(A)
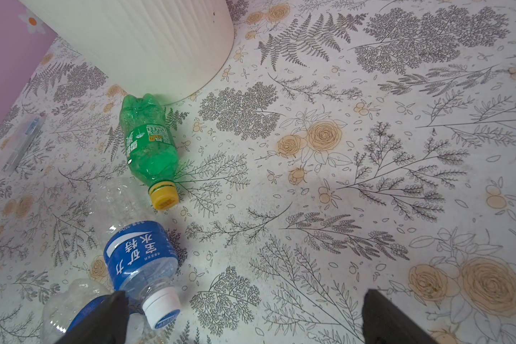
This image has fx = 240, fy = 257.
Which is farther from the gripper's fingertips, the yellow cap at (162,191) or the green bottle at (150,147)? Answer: The green bottle
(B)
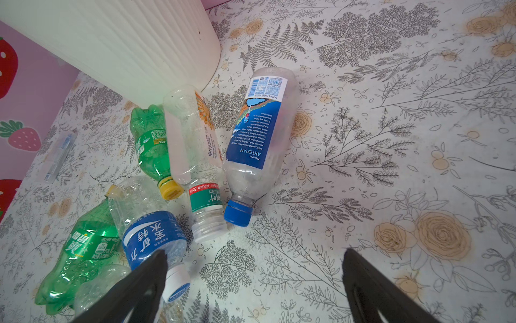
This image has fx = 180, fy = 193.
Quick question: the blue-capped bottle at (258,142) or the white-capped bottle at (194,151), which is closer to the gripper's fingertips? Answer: The blue-capped bottle
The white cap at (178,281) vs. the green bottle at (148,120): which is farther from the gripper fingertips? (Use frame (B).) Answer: The green bottle
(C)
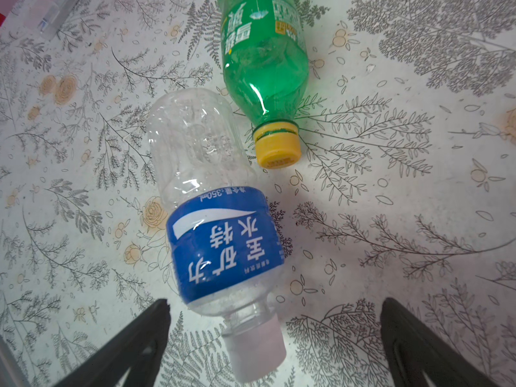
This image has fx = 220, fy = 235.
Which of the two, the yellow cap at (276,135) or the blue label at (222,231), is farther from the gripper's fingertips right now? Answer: The yellow cap
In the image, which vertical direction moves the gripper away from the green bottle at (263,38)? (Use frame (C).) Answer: Down
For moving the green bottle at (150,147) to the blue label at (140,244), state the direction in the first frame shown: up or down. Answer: Down
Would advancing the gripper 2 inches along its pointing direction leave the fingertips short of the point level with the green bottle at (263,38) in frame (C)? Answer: Yep
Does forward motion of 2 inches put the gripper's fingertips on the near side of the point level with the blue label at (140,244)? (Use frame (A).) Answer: Yep
